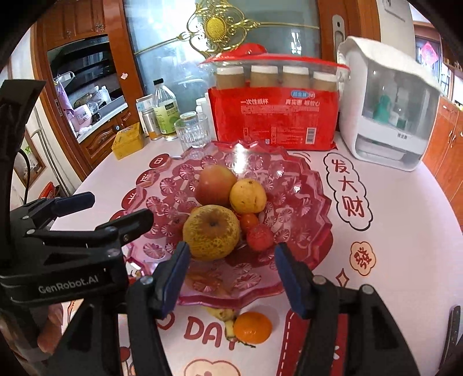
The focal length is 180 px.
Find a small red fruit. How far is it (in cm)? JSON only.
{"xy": [259, 237], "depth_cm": 20.8}
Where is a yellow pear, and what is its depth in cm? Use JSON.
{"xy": [211, 231], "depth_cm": 19.1}
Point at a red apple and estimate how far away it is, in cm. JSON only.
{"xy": [216, 185], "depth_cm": 25.2}
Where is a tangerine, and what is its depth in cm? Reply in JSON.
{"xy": [252, 327], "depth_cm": 14.0}
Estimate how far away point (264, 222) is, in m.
0.263
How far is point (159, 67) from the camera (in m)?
0.441
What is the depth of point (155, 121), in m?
0.494
